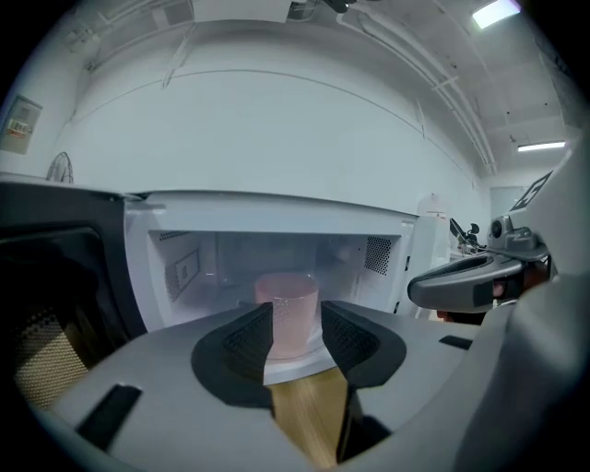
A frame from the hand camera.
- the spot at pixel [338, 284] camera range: 11.7 inches
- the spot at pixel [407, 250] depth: 6.7 inches
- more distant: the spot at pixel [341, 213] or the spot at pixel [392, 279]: The spot at pixel [392, 279]
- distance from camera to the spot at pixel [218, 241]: 12.3 inches
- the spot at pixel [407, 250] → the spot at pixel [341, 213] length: 5.4 inches
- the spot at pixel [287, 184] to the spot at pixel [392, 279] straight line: 7.7 inches
